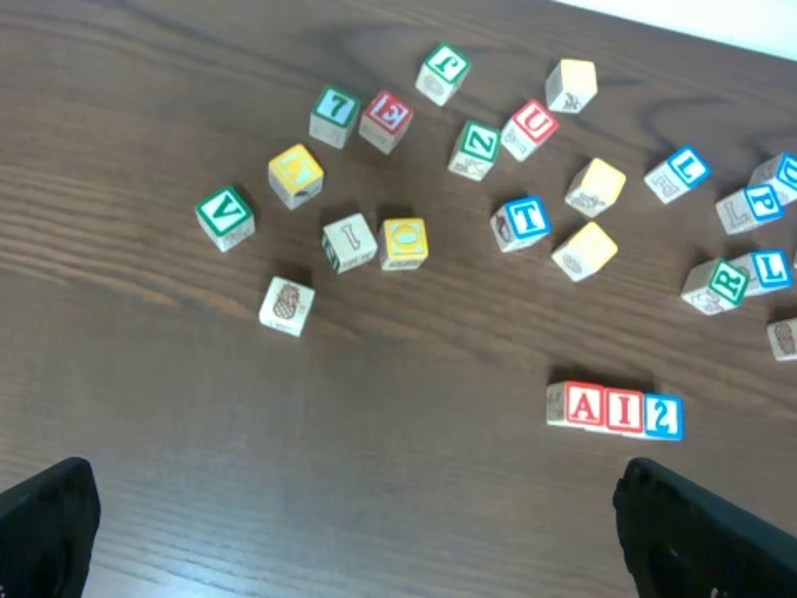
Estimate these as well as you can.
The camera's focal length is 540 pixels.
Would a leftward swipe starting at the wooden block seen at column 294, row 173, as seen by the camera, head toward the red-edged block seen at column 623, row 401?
no
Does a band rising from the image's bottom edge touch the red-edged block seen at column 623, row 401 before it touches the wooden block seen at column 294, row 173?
yes
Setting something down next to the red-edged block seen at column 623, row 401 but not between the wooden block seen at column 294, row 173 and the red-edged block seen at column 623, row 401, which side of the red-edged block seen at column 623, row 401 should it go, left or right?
right
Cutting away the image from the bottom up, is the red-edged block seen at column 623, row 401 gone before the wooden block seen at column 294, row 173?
yes
